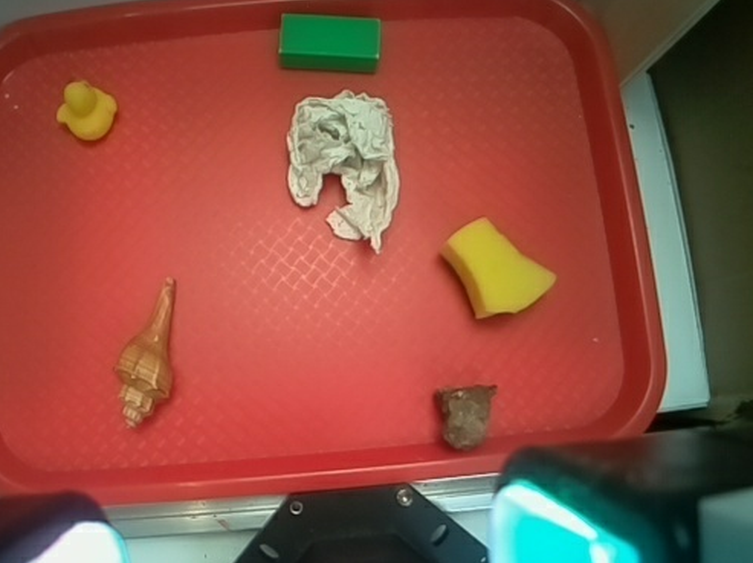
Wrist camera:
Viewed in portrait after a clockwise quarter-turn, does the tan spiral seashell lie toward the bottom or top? top
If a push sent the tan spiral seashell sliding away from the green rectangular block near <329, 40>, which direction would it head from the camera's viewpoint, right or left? left
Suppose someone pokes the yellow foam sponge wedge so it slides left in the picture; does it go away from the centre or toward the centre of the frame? toward the centre
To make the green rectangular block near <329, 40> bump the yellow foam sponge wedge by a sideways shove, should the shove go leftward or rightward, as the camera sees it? rightward
